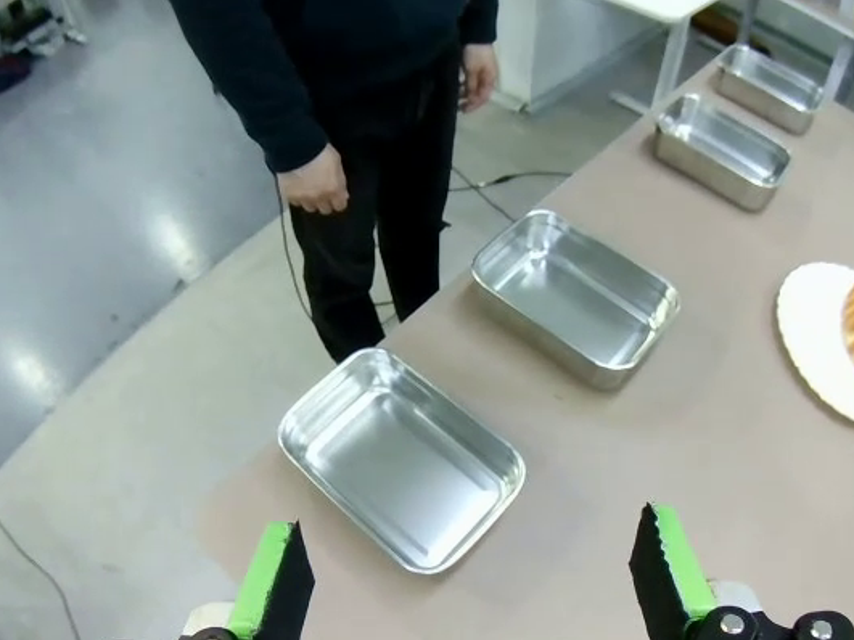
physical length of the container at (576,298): 18.8 cm
